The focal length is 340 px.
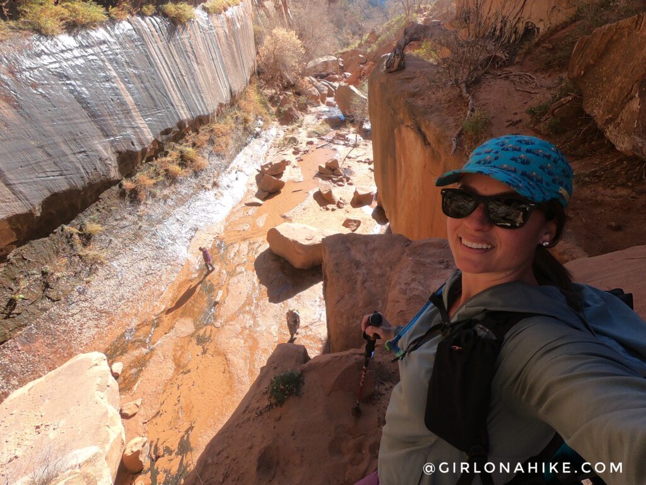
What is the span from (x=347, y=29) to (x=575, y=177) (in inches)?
1213

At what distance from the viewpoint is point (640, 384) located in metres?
0.71

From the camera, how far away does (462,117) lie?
187 inches

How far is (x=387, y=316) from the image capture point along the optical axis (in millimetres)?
3180

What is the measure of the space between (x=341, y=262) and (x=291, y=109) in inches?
553

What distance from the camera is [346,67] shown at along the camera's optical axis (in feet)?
73.2

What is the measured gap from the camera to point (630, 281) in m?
2.19

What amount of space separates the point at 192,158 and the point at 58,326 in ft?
19.8

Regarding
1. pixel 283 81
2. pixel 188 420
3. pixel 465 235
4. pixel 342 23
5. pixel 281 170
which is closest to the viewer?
pixel 465 235

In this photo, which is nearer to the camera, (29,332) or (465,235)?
(465,235)

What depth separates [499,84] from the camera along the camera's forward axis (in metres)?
5.25

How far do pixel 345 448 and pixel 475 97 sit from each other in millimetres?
4880

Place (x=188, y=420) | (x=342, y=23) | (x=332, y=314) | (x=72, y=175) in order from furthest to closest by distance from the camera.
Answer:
1. (x=342, y=23)
2. (x=72, y=175)
3. (x=188, y=420)
4. (x=332, y=314)

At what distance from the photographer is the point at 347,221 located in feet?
32.8

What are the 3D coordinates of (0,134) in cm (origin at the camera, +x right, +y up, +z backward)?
(-614, 205, -643)

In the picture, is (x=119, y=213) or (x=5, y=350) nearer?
(x=5, y=350)

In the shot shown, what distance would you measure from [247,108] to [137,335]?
1093 cm

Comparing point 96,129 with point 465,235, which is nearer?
point 465,235

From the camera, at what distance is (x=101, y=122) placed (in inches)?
324

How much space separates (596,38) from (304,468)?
4939mm

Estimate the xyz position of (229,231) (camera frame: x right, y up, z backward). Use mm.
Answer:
(-2773, 327, -9977)

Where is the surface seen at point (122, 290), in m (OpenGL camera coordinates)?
(-4.54, -1.08, -7.64)

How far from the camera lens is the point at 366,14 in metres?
32.8
